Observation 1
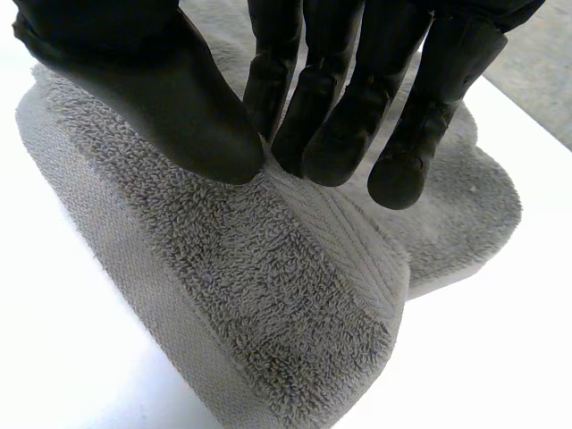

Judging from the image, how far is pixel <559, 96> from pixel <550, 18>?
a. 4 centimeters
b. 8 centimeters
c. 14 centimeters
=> c. 14 centimeters
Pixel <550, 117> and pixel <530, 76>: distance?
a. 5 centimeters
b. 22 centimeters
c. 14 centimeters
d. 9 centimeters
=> d. 9 centimeters
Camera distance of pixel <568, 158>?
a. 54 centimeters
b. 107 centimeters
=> a. 54 centimeters
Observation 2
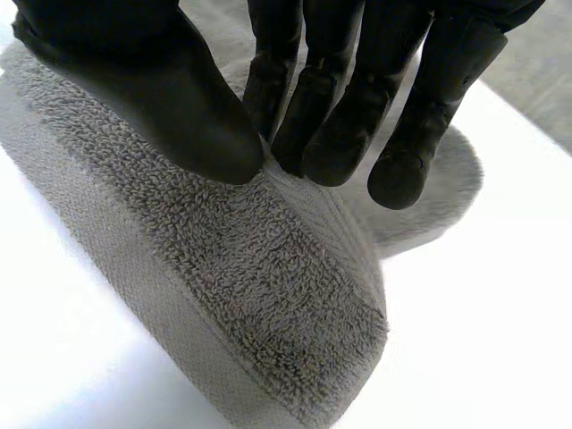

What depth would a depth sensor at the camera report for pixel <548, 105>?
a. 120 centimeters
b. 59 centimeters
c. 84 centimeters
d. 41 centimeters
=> b. 59 centimeters
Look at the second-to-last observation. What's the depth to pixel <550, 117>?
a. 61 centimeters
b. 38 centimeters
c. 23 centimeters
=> a. 61 centimeters
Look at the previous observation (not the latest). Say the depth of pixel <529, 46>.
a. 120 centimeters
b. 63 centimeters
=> b. 63 centimeters
